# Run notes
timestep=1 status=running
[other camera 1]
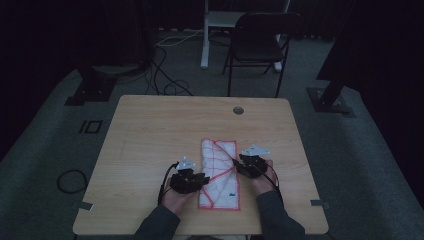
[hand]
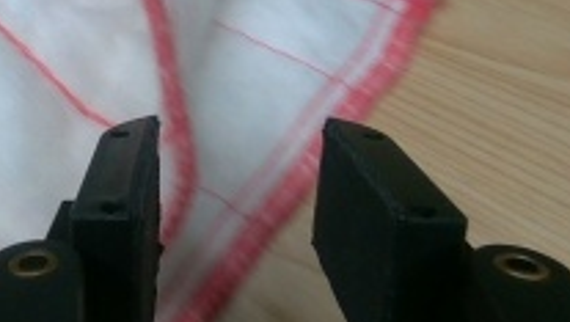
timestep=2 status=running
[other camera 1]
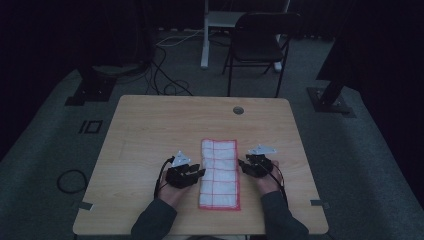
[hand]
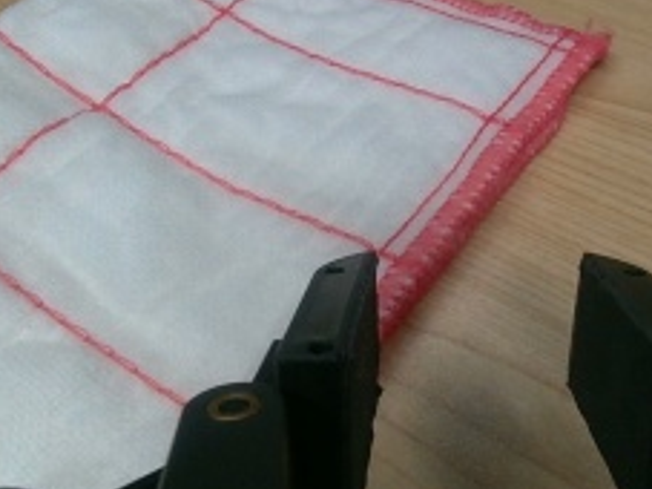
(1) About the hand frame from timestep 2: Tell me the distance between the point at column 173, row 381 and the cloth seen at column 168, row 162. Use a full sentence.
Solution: From the point at column 173, row 381 to the cloth seen at column 168, row 162 it is 52 mm.
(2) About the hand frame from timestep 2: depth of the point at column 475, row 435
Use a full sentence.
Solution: The point at column 475, row 435 is at a depth of 117 mm.
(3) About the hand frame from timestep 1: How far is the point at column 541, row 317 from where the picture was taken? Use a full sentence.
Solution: The camera's distance to the point at column 541, row 317 comes out to 67 mm.
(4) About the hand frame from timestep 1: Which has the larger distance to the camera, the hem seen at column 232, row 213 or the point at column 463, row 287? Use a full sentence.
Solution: Of the hem seen at column 232, row 213 and the point at column 463, row 287, the more remote from the camera is the hem seen at column 232, row 213.
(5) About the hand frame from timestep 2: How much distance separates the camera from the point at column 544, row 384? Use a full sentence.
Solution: The point at column 544, row 384 has a depth from the camera of 120 mm.
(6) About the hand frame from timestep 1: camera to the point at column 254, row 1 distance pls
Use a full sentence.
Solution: The photo places the point at column 254, row 1 at a depth of 174 mm.
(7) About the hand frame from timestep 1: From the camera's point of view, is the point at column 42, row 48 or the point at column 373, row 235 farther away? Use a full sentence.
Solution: Seen from the camera, of the point at column 373, row 235 and the point at column 42, row 48 the further one is the point at column 42, row 48.
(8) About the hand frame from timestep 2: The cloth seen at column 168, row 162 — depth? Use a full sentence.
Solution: The cloth seen at column 168, row 162 lies at roughly 150 mm from the camera.
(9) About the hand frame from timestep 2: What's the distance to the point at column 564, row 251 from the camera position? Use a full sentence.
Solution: Seen from the camera, the point at column 564, row 251 lies at a depth of 136 mm.
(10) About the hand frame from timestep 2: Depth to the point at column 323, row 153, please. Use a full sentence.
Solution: The point at column 323, row 153 has a depth from the camera of 151 mm.
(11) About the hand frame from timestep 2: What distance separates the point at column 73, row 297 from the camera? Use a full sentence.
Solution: The camera's distance to the point at column 73, row 297 comes out to 134 mm.
